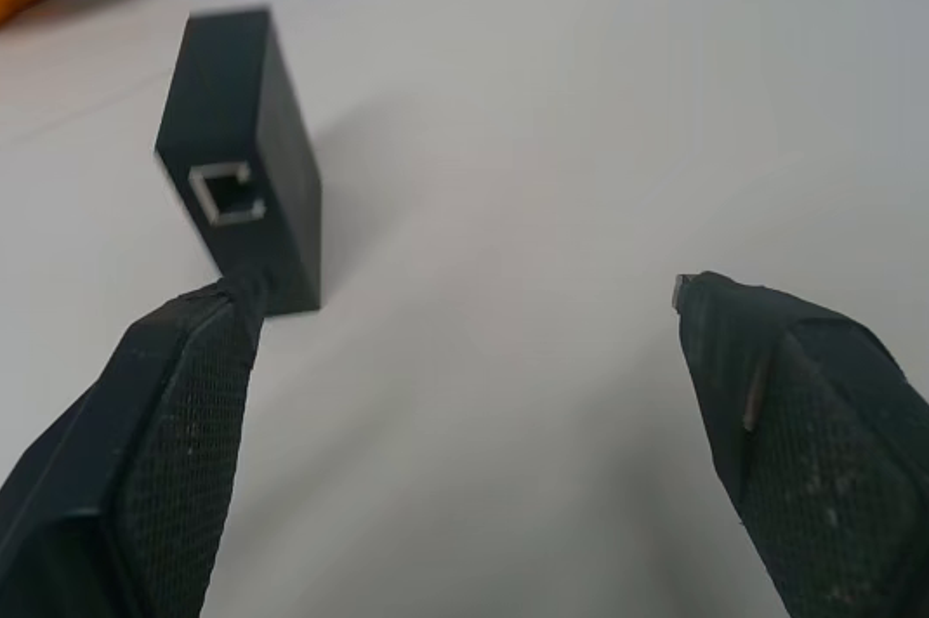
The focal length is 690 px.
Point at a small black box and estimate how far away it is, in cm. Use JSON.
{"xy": [235, 151], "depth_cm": 13.0}
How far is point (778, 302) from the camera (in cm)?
8.2
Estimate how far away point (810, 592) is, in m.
0.068
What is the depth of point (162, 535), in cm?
6.5
